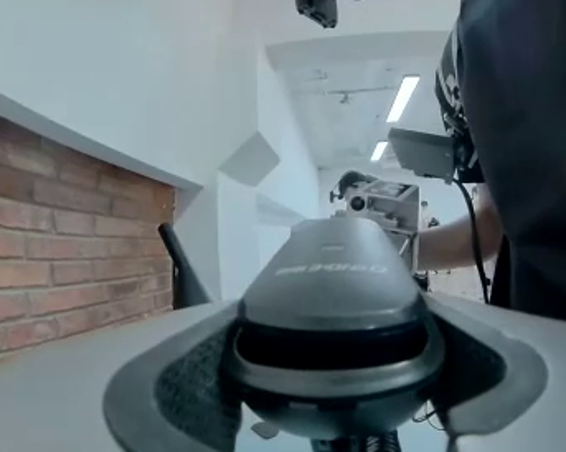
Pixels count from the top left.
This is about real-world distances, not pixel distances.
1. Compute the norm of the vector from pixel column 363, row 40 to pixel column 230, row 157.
878 millimeters
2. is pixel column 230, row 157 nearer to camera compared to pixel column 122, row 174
no
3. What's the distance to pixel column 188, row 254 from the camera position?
929 millimeters
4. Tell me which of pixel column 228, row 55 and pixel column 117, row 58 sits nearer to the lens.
pixel column 117, row 58
